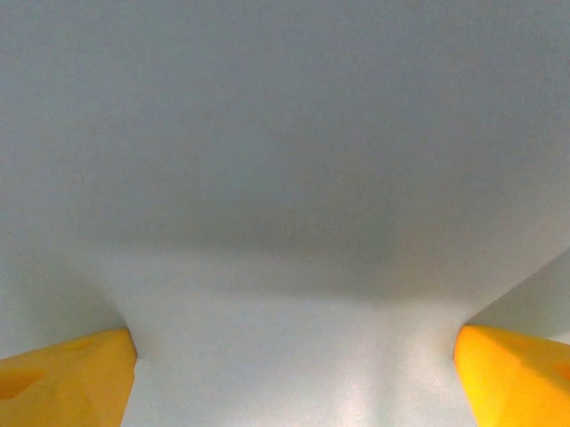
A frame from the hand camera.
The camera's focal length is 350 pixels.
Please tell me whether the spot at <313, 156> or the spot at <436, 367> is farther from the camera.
Of the spot at <313, 156> and the spot at <436, 367>, the more distant from the viewpoint is the spot at <436, 367>.
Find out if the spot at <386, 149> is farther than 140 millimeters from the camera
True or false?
False
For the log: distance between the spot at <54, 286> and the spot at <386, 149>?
The vector from the spot at <54, 286> to the spot at <386, 149> has a length of 84 millimeters.
